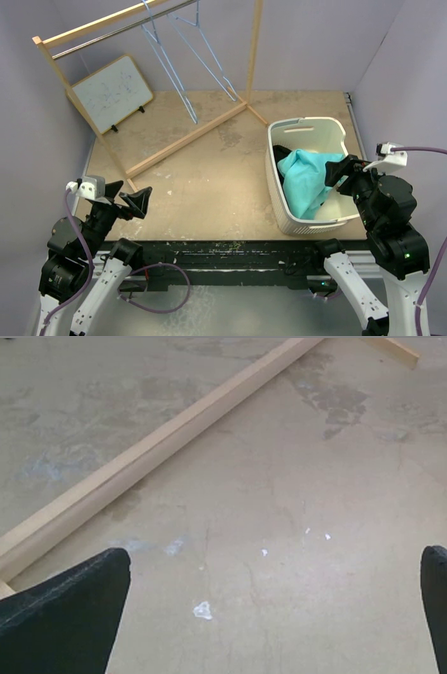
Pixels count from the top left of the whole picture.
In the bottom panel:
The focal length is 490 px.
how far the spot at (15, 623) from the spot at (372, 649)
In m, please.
About 0.404 metres.
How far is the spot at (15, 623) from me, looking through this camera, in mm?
About 96 millimetres.
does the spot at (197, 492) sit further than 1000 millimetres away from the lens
No.
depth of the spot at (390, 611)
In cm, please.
About 46.7 centimetres.
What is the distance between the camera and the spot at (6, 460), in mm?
About 521 millimetres.
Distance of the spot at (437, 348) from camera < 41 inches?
Yes.
